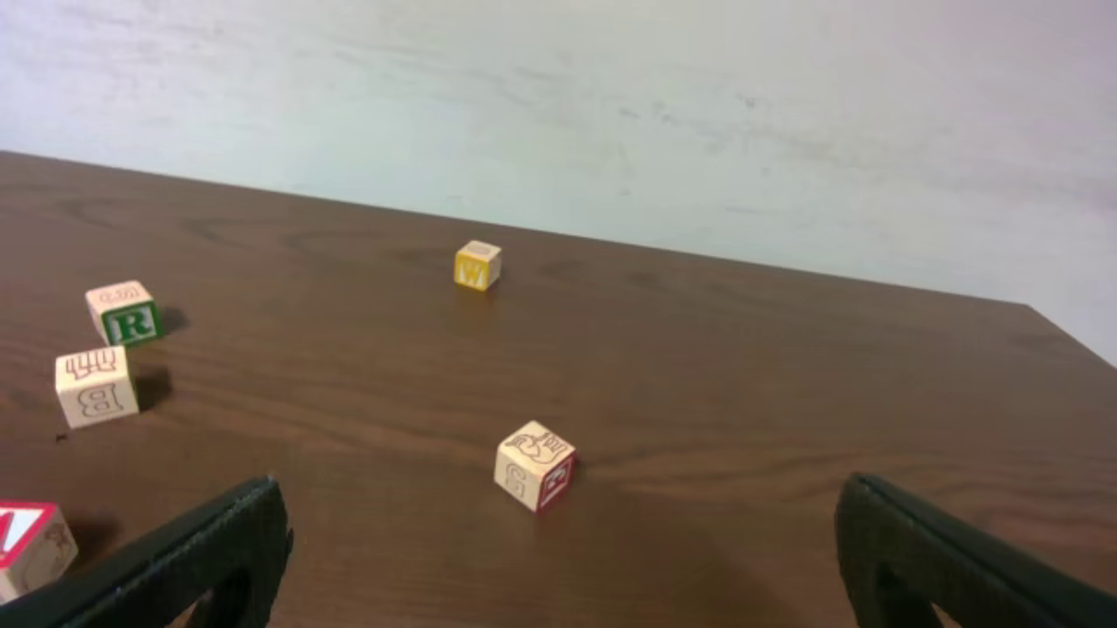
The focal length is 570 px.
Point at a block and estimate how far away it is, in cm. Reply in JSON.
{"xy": [536, 456], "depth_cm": 29.2}
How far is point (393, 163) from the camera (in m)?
0.61
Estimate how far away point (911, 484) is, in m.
0.36
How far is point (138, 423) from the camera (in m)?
0.31
